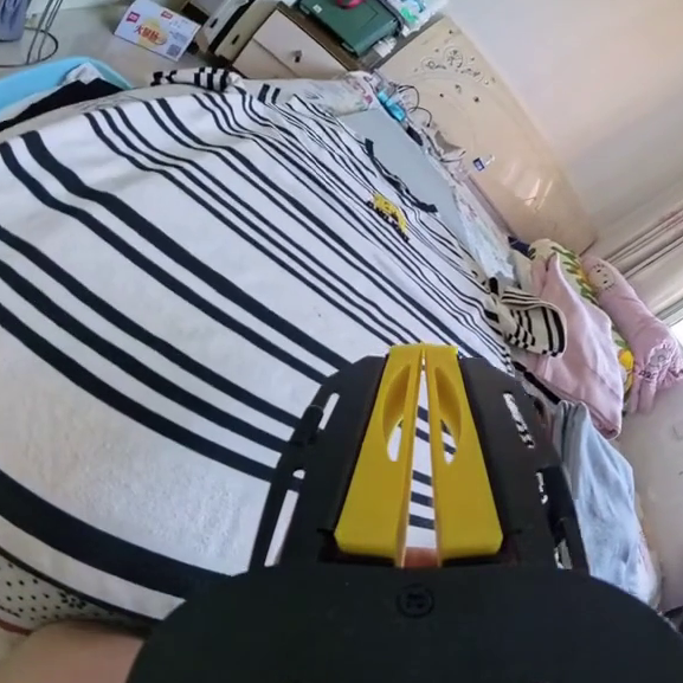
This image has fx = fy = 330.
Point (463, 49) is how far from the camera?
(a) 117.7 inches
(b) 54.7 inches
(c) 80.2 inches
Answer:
(b) 54.7 inches
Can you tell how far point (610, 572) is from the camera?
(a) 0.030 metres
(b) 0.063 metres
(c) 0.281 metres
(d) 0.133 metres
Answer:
(c) 0.281 metres
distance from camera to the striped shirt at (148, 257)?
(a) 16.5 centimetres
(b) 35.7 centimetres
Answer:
(a) 16.5 centimetres
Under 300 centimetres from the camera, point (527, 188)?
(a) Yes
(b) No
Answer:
(a) Yes
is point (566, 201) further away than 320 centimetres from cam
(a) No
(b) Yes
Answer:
(a) No
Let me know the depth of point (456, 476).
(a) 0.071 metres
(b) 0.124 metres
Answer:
(a) 0.071 metres
